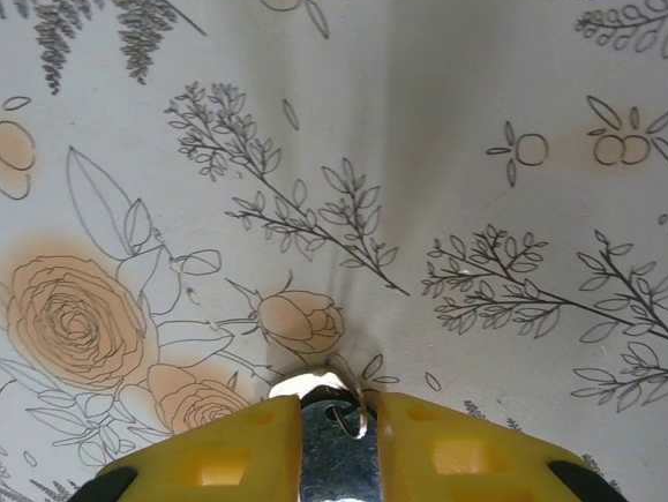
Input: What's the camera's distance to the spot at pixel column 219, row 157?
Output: Close to 8.9 cm.
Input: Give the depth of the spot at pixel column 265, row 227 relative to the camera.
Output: Estimated at 9.3 cm.
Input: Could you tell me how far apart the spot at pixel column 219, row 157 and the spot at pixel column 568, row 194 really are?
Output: ~6.6 cm
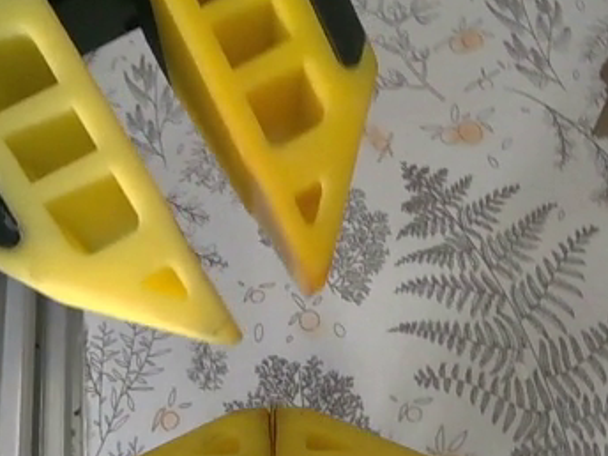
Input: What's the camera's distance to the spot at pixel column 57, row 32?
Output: Close to 9.5 cm.
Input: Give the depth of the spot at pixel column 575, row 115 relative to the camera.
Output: Estimated at 33.7 cm.
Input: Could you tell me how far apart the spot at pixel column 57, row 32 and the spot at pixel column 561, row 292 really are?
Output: ~25.6 cm
